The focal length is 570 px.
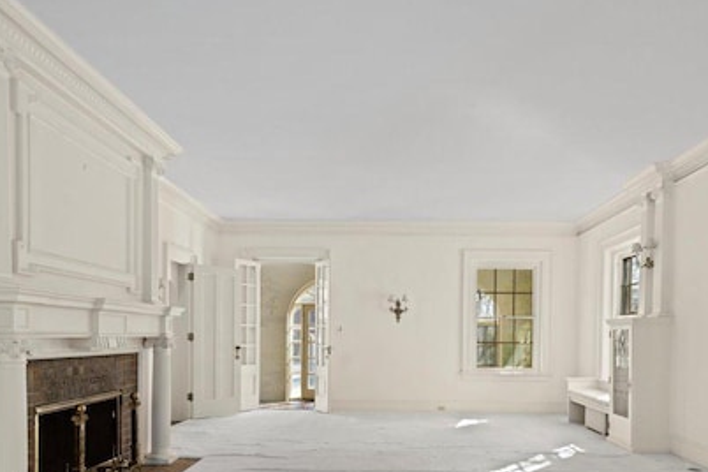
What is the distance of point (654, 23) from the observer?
2.86 m

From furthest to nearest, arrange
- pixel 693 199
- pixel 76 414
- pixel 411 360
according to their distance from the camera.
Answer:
1. pixel 411 360
2. pixel 693 199
3. pixel 76 414

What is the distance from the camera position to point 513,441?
5765mm

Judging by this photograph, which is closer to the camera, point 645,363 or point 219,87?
point 219,87

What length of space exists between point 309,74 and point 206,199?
3914 millimetres

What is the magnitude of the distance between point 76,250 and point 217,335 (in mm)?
3771

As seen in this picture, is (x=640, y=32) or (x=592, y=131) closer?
(x=640, y=32)

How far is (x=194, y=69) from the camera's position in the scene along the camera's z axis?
11.9 feet

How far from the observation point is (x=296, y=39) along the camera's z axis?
3.20m

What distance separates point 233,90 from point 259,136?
2.80 ft

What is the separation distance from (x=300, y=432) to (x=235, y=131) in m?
3.53

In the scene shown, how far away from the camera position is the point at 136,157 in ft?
15.9

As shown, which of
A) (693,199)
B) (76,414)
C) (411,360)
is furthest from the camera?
(411,360)

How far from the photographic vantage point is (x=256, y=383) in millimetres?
8195

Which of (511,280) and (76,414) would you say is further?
(511,280)

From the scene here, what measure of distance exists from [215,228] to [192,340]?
1832 mm

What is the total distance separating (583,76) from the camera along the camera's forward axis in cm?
343

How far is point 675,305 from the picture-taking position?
5215mm

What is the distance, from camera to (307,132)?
4586 mm

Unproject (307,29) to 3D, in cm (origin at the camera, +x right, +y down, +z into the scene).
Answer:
(-23, -107, 309)

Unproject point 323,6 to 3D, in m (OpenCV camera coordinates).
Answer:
(-0.14, -1.10, 2.88)

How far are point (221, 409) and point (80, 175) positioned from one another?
14.3 feet

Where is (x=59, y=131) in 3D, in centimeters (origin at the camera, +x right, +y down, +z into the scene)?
(-182, -64, 377)
